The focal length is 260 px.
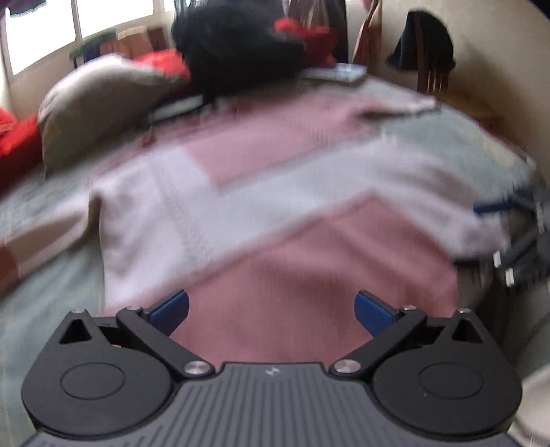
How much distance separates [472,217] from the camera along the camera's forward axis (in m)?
0.239

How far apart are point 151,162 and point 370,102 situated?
0.496 meters

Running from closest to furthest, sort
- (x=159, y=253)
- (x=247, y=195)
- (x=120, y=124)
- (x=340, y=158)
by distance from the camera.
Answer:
(x=159, y=253) → (x=247, y=195) → (x=340, y=158) → (x=120, y=124)

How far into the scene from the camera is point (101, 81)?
50.3 cm

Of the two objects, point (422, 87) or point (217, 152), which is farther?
point (422, 87)

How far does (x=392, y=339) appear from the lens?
0.071 m

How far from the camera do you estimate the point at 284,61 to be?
63.6cm

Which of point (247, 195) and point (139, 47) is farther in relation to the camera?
point (139, 47)

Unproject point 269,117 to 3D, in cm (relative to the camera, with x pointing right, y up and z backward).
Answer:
(-0.5, 21.6, -45.2)

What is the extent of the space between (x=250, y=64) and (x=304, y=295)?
2.085ft

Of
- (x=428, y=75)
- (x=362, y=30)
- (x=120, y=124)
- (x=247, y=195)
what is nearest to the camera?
(x=247, y=195)

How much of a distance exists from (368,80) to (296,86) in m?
0.318

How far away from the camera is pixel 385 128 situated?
408 millimetres

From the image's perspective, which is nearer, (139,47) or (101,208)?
(101,208)

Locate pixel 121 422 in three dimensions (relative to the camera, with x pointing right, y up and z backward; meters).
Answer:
(-0.032, -0.041, -0.036)

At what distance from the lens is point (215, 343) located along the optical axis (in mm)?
162

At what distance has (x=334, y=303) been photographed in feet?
0.594

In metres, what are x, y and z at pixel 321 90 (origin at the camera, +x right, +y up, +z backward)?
(0.137, 0.395, -0.630)

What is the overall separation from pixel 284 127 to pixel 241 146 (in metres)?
0.092

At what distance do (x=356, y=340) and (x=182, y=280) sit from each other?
5.68 inches

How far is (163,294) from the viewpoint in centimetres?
19.1

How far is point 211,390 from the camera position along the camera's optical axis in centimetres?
5.3

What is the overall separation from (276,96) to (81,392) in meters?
0.668
